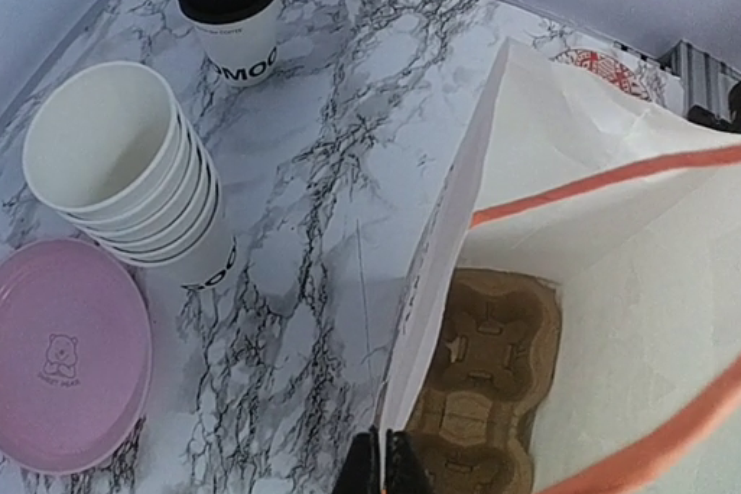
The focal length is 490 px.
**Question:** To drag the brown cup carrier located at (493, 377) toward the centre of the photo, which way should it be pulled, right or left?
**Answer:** left

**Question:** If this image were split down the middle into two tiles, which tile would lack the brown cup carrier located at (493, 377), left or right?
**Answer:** left

